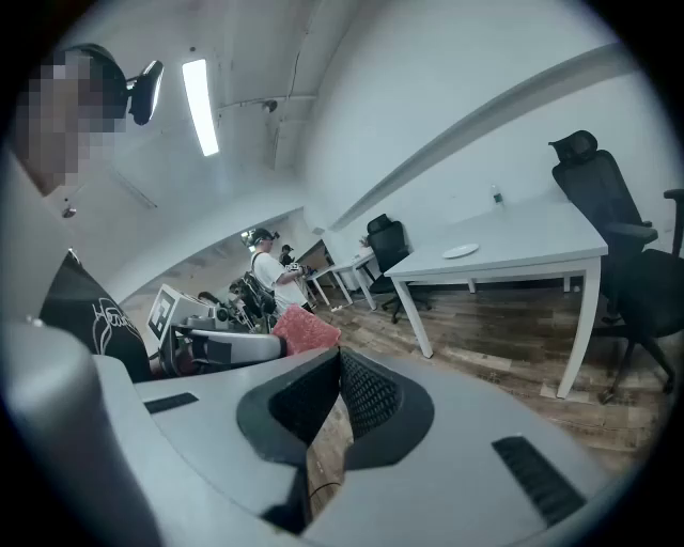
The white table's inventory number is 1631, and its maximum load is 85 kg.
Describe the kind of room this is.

It is an indoor, office-like room with white walls and a wood-look floor.

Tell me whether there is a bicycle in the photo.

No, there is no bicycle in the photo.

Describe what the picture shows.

A fisheye view past a grey gripper with black textured jaws shows a white-walled room with white tables, black office chairs, a crumpled pinkish-red object and a few people, one of them close by on the left with a blurred face.

Let me check the distance from the point seen at column 307, row 330 to the plate seen at column 461, row 250. (Unit: cm)

About 81 cm.

Find the depth of the point at column 306, row 170. (Unit: cm)

About 272 cm.

is the camera less than 100 cm away from the plate seen at column 461, row 250

Yep.

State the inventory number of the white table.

The white table's inventory number is 1631.

